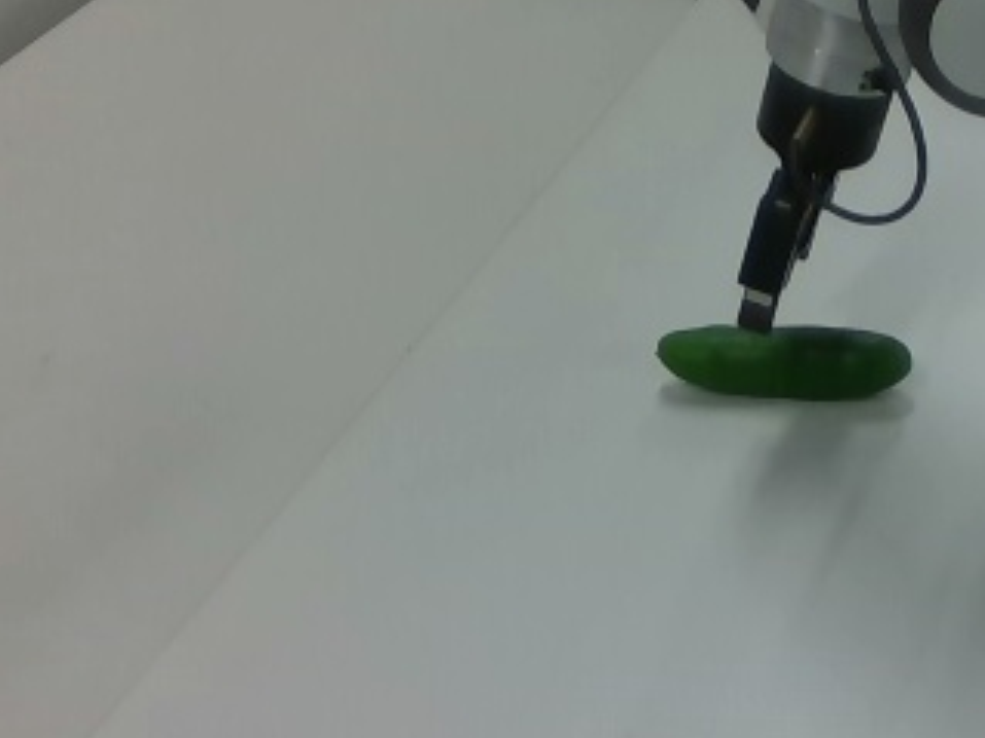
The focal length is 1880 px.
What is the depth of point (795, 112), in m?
1.08
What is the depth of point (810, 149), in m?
1.09
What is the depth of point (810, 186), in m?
1.11
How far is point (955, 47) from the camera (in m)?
0.93
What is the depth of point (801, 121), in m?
1.09
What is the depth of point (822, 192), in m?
1.13
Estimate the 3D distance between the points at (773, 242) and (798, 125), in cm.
6.9
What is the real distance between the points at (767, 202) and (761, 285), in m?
0.05
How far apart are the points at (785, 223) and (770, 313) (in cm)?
8.1
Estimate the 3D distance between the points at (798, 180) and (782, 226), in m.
0.03
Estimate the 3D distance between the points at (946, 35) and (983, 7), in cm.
2.4
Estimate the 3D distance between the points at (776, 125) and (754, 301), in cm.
11.1
